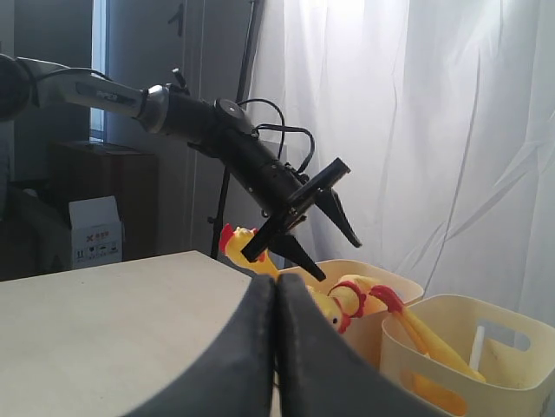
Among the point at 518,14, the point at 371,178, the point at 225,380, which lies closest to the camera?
the point at 225,380

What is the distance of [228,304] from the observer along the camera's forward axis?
881 mm

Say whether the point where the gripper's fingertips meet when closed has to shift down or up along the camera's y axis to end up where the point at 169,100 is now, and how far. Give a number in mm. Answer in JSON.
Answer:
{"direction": "up", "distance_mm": 128}

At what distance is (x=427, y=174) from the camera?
0.88 meters

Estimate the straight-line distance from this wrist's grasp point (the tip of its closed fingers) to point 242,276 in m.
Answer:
0.94

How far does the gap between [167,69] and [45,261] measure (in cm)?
101.1

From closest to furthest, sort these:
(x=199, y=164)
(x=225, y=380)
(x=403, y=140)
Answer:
(x=225, y=380), (x=403, y=140), (x=199, y=164)

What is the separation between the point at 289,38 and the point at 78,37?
1353 millimetres

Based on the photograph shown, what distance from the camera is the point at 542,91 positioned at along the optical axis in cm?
71.7

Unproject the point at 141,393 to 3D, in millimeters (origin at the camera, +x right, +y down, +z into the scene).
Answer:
(-182, 273, 583)

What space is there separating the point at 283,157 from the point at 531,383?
858 mm

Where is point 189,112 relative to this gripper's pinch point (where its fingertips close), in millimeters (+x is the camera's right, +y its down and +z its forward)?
(-95, -118, 351)

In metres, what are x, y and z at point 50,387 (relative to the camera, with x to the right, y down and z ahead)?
(-0.300, 0.262, 0.574)

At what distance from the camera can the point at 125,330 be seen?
743 mm

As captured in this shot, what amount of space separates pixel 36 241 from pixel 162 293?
1.37 metres

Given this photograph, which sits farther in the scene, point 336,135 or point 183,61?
point 183,61

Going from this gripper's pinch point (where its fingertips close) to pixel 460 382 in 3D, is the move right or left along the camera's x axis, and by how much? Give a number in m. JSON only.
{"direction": "right", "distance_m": 0.190}

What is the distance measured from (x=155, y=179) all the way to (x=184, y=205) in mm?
236

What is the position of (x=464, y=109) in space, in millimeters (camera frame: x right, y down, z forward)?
(357, -153, 817)

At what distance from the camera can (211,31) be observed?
1.69 meters

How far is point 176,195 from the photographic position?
196.3 centimetres

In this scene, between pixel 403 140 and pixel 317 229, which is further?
pixel 317 229

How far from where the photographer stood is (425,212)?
88.6 cm

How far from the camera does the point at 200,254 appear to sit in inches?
46.17

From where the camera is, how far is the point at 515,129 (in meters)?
0.75

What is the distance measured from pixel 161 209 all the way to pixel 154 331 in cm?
137.5

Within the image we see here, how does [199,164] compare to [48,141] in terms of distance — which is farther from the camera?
[48,141]
